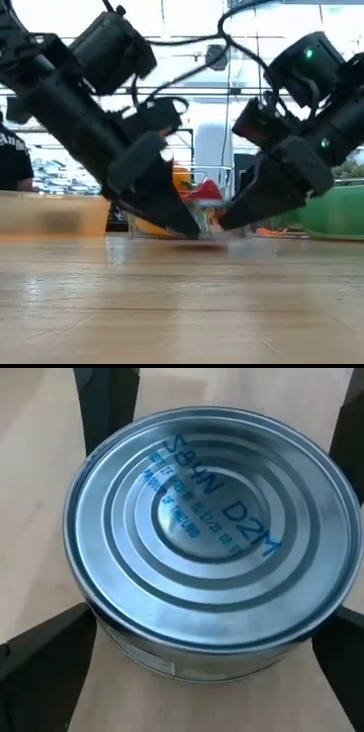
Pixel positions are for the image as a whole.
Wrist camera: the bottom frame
Question: to get to the can at (212,541), which way does the gripper go and how far on each axis
Answer in a sentence.
Answer: To bring the fingertips to the can at (212,541), the gripper must move 1mm right, 30mm up and 17mm back.

